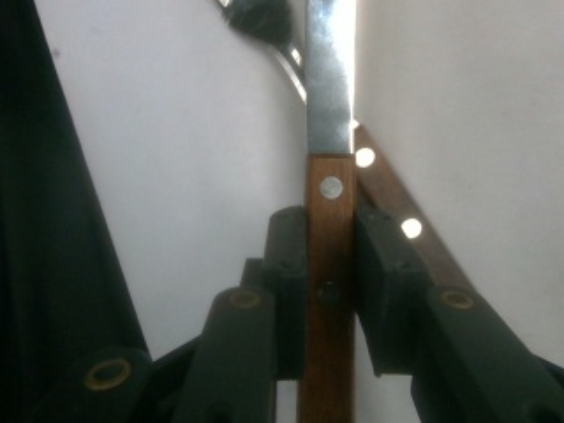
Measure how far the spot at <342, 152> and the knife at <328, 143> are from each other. roughly 0.4cm
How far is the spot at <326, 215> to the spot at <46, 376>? roughly 12.0cm
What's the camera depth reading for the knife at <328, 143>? roughly 9.1cm
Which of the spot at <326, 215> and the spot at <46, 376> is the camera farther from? the spot at <46, 376>
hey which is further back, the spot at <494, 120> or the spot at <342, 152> the spot at <494, 120>
